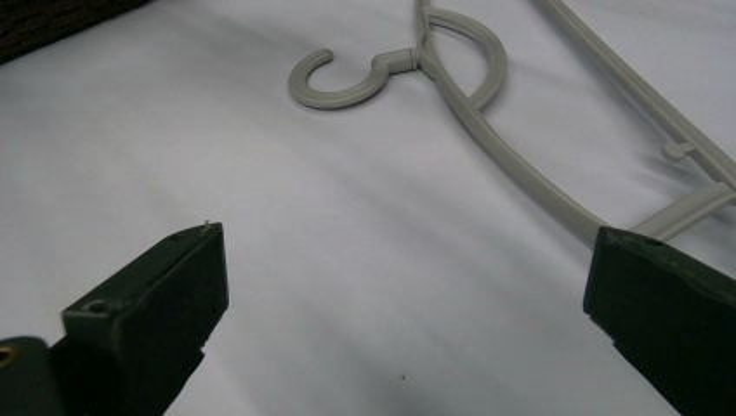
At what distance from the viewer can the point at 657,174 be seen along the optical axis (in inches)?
6.94

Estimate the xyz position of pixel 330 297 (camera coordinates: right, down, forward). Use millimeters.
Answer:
(-15, 37, 154)

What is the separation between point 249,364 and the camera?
140 mm

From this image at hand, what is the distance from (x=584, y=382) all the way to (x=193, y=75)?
284 millimetres

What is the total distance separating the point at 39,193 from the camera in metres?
0.21

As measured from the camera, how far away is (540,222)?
16.6 cm

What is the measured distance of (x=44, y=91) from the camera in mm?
269

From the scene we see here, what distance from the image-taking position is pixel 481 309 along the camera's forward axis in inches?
5.70

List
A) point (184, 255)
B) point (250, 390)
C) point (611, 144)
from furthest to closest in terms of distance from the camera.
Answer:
point (611, 144), point (250, 390), point (184, 255)

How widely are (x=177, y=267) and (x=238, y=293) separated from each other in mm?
98

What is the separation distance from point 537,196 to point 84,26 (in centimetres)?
37.5

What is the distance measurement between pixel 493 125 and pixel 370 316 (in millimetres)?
125

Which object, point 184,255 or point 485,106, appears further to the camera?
point 485,106

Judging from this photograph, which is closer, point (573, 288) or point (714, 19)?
point (573, 288)

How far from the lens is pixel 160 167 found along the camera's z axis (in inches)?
8.31

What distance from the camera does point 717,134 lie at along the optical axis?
0.19m

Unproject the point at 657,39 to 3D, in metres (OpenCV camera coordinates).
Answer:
(0.186, -0.109, 0.241)

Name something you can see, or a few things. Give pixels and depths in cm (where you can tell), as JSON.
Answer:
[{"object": "bare tabletop", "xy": [414, 252], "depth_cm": 16.3}, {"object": "flat hanger", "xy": [521, 163]}]
